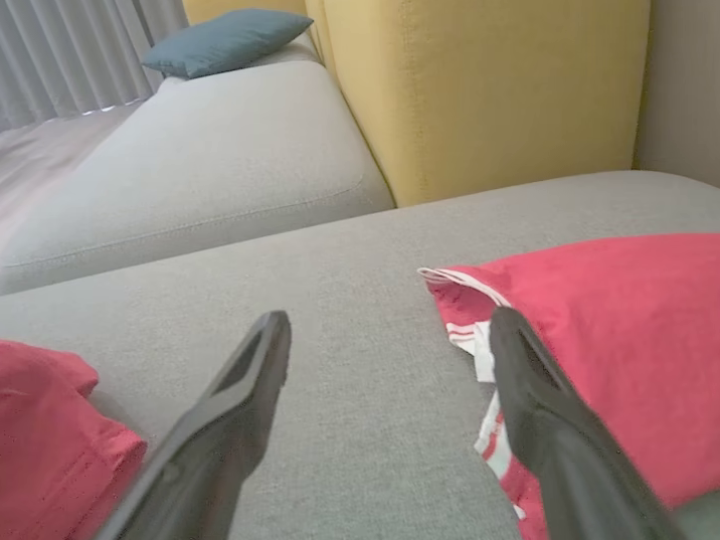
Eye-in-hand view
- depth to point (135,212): 69.0 cm.
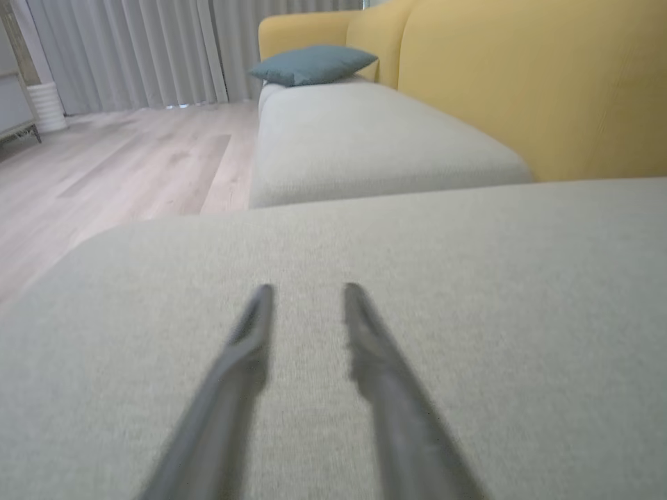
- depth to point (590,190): 46.5 cm.
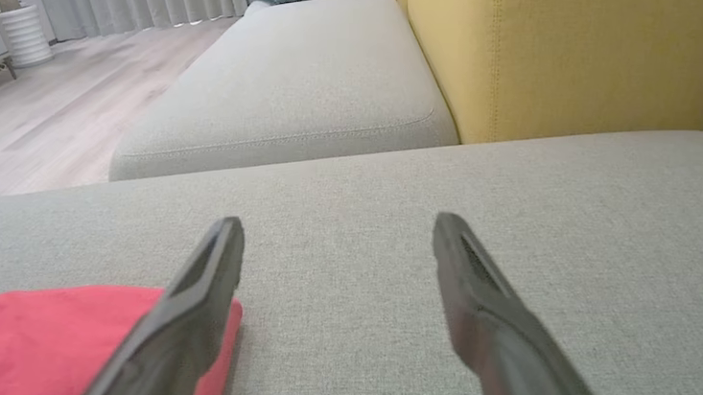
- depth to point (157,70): 254.1 cm.
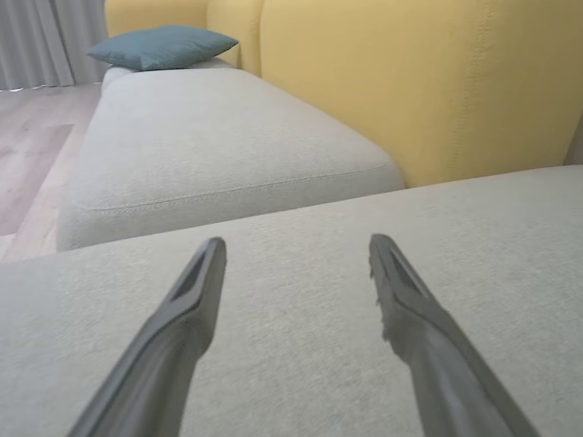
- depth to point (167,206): 50.8 cm.
